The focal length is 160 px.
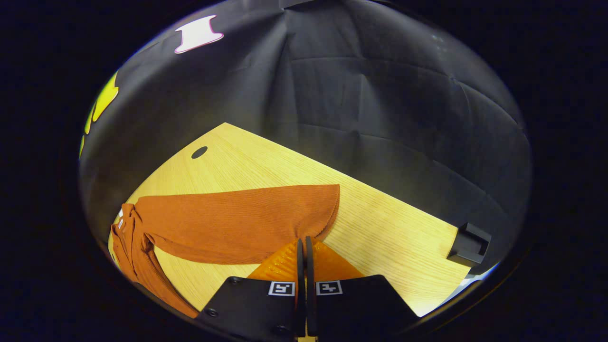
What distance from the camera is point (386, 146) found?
1.686 feet

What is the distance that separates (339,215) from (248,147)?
9.26 inches

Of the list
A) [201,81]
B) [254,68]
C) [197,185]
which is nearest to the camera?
[197,185]

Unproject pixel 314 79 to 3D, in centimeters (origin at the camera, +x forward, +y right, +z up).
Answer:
(49.1, 3.7, 43.2)

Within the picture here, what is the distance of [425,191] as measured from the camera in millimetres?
492

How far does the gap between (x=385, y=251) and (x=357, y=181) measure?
114 millimetres

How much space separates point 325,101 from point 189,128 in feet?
1.713

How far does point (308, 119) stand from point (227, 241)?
0.616 metres

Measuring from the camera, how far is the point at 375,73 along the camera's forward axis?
36.5 centimetres

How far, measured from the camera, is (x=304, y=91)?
55.0 centimetres

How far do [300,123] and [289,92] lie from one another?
177 millimetres

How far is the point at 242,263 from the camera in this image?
0.133 m

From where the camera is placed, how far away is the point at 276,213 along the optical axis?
18.0 cm

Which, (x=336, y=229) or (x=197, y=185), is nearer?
(x=336, y=229)

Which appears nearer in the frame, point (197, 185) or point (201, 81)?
point (197, 185)

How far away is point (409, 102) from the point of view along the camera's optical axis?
0.365 m

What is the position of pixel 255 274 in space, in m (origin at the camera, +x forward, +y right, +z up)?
(0.075, -0.032, -0.073)

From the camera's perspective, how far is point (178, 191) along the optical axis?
0.232 meters

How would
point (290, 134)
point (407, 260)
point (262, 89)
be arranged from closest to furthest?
point (407, 260) < point (262, 89) < point (290, 134)

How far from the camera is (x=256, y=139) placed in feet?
1.057

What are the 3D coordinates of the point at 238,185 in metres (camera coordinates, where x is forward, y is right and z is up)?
(0.223, -0.105, -0.020)

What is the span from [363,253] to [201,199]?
25.4 cm

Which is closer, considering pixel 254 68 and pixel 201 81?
pixel 201 81
